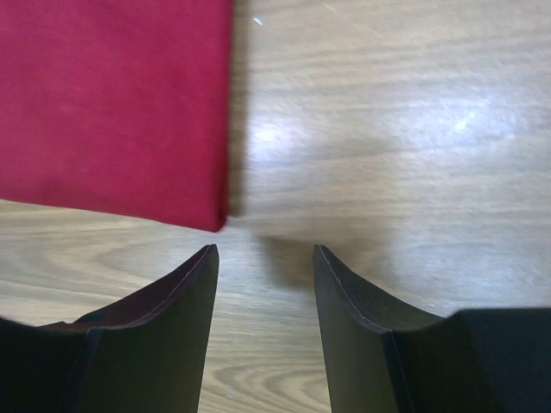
Q: Left or right of the gripper: the red cloth at pixel (x=114, y=85)? Reply in plain English.
A: Horizontally, the red cloth at pixel (x=114, y=85) is offset from the gripper to the left.
Q: Measured only along the gripper's pointing direction, how far away from the fingertips is the red cloth at pixel (x=114, y=85) (m)? Reply in plain English.
A: The red cloth at pixel (x=114, y=85) lies ahead of the gripper tips, along the gripper axis, by 0.08 m.
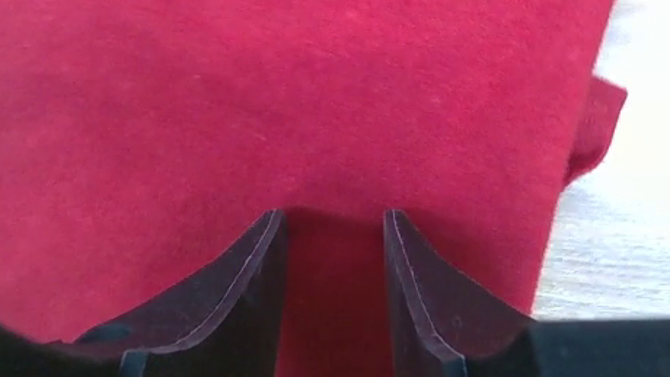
Q: Left or right of the gripper: the red cloth at pixel (x=179, y=18)? Reply in plain English.
A: Horizontally, the red cloth at pixel (x=179, y=18) is offset from the gripper to the left.
Q: Measured only along the gripper's pointing direction, how far away from the fingertips is the red cloth at pixel (x=179, y=18) (m)? Reply in plain English.
A: The red cloth at pixel (x=179, y=18) lies ahead of the gripper tips, along the gripper axis, by 0.05 m.
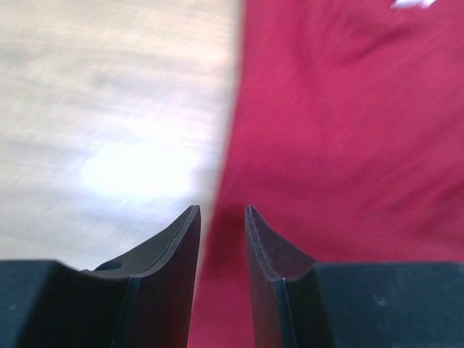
Q: Left or right of the gripper: the red cloth at pixel (x=345, y=152)? Reply in plain English.
A: Horizontally, the red cloth at pixel (x=345, y=152) is offset from the gripper to the right.
Q: Measured only along the gripper's pointing direction, how far away from the fingertips is the red cloth at pixel (x=345, y=152) (m)? Reply in plain English.
A: The red cloth at pixel (x=345, y=152) lies ahead of the gripper tips, along the gripper axis, by 0.05 m.
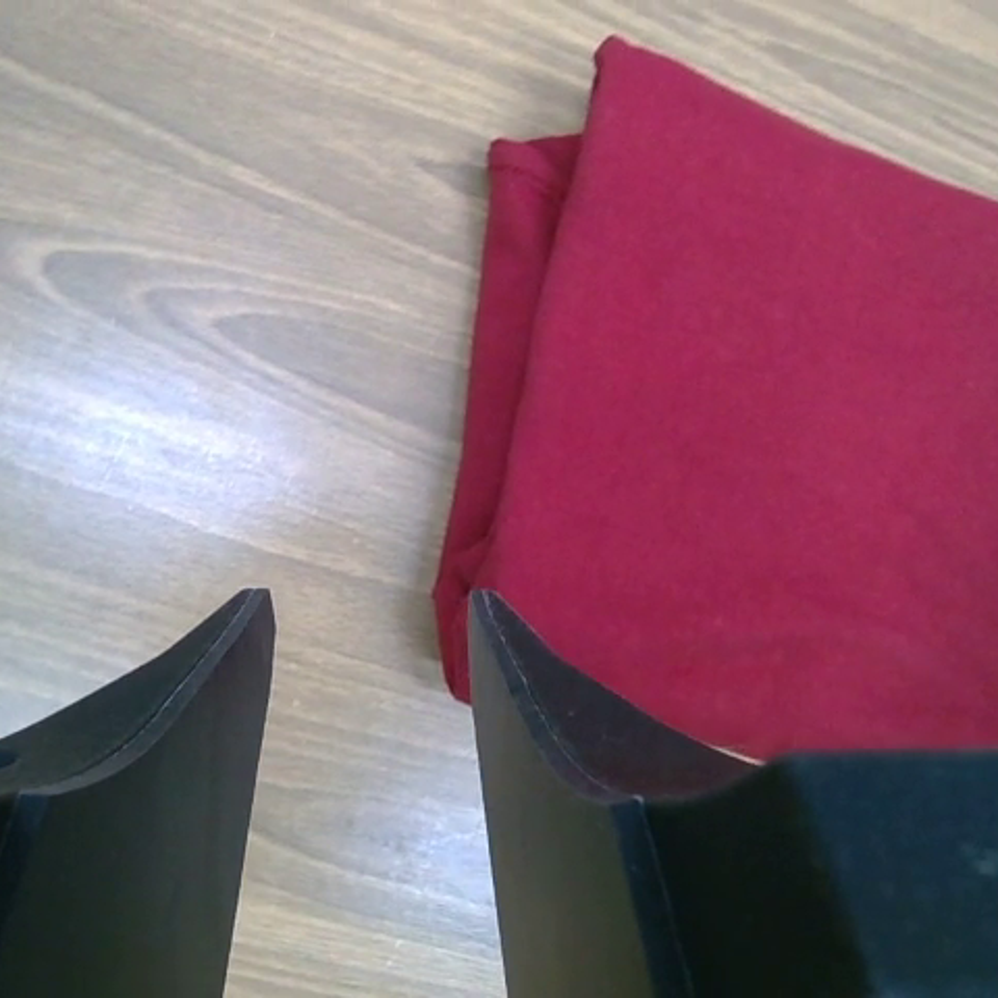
Q: Left or right of the gripper: the red cloth at pixel (x=759, y=483)? Reply in plain English.
A: Horizontally, the red cloth at pixel (x=759, y=483) is offset from the gripper to the right.
Q: Measured only along the gripper's pointing direction, how far away from the fingertips is the red cloth at pixel (x=759, y=483) (m)? Reply in plain English.
A: The red cloth at pixel (x=759, y=483) lies ahead of the gripper tips, along the gripper axis, by 0.11 m.
